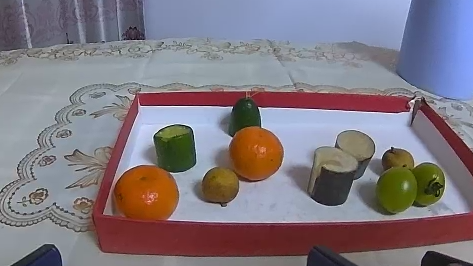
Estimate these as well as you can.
Q: distance between the small yellow-brown round fruit at (219, 184) and the green tomato at (396, 186)? (Unit: millimeters) Roughly is fine. Tell me briefly.
roughly 134 millimeters
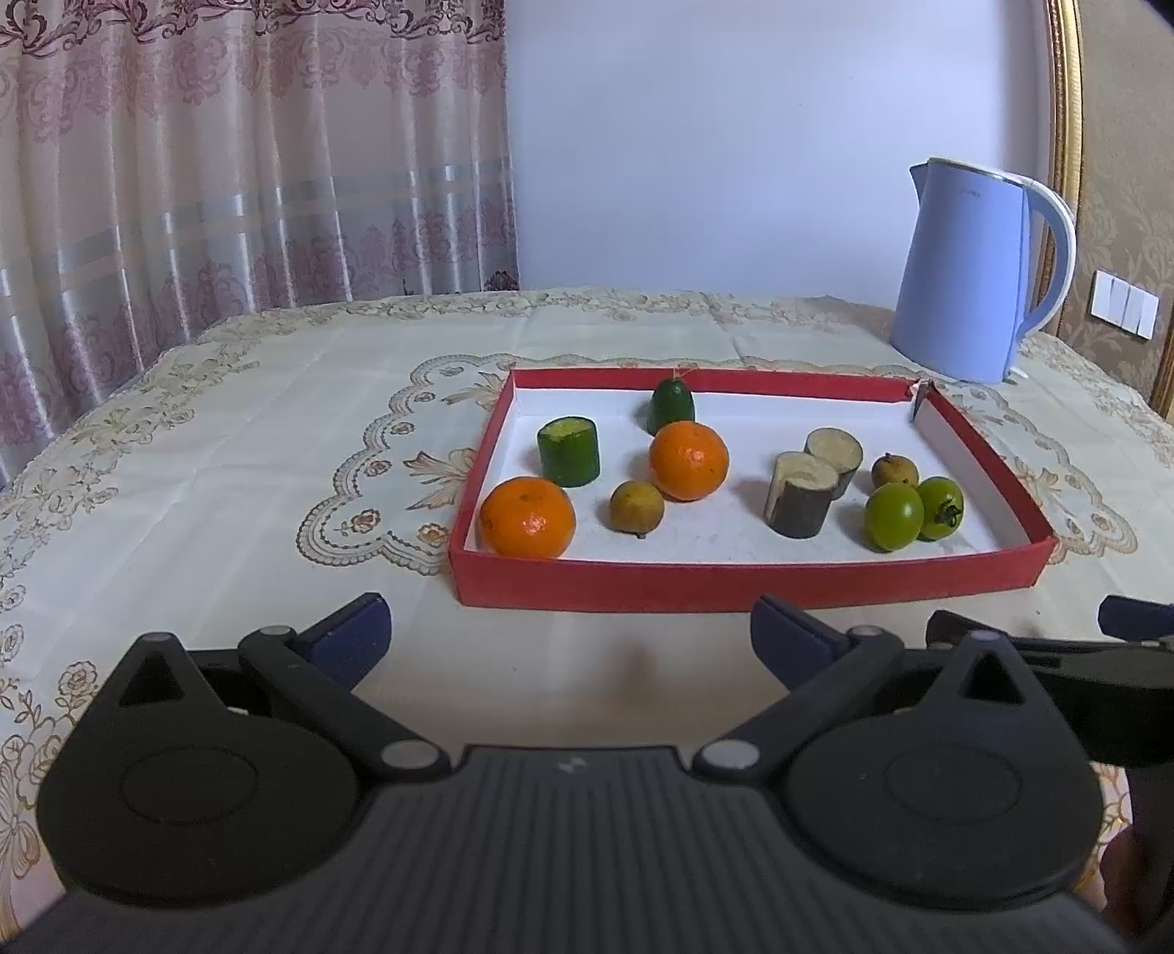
Q: distance between the red cardboard tray at (698, 541) and the green tomato at (894, 514)? (Unit: millimeters) Roughly is fine. Tell me briefly.
roughly 104 millimeters
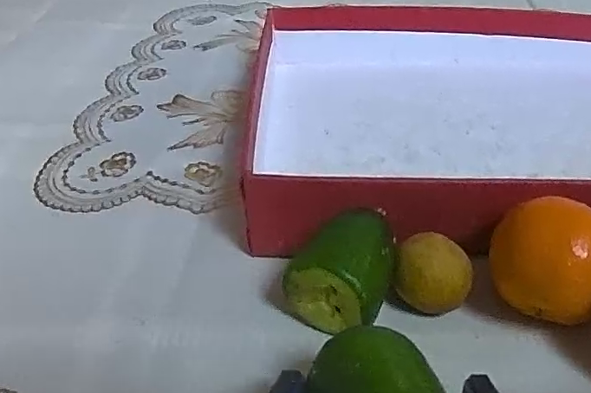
Q: distance between the small yellow fruit at (432, 280) and the red box at (438, 117)? (Unit: millimeters) Roughly is fine. Tell me briefly.
roughly 137 millimeters
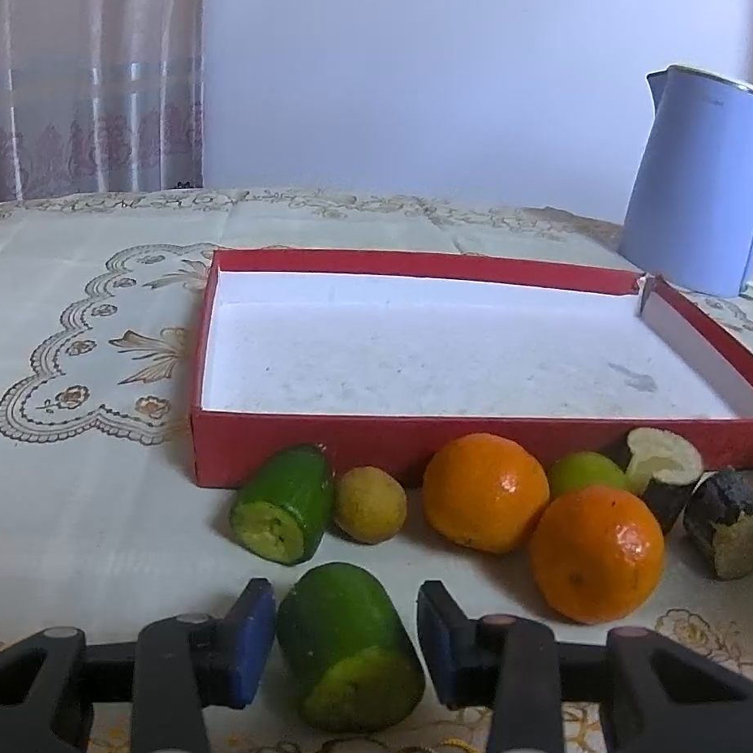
Q: distance between the cut green fruit at (575, 471) and the red box at (376, 357)? (Unit: millimeters) Roughly is fine. Tell me briefly.
roughly 140 millimeters
